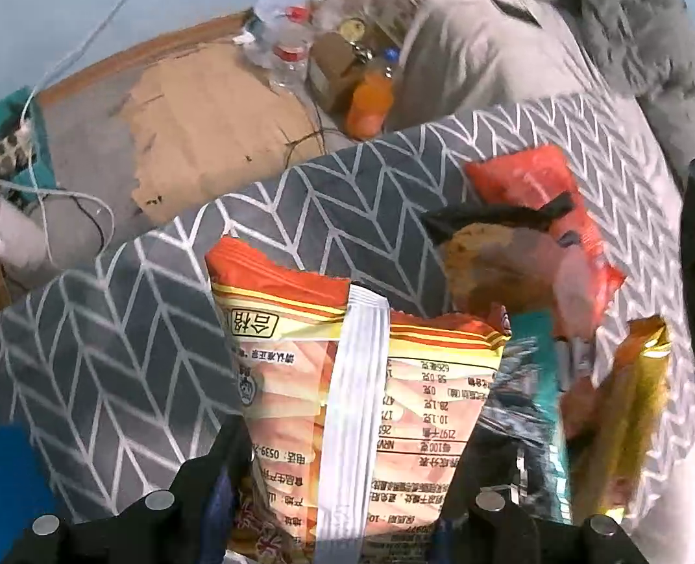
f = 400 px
Of the two, pixel (322,515) and pixel (538,24), which is closest to the camera?
Answer: pixel (322,515)
Of pixel (160,300) and pixel (95,155), which one is farther from the camera?
Answer: pixel (95,155)
Now find how far pixel (538,24) is from pixel (32,265). Report lengths in cm.
Answer: 141.7 cm
Determine whether pixel (32,265) or pixel (13,456) is closer to the camera.
Answer: pixel (13,456)
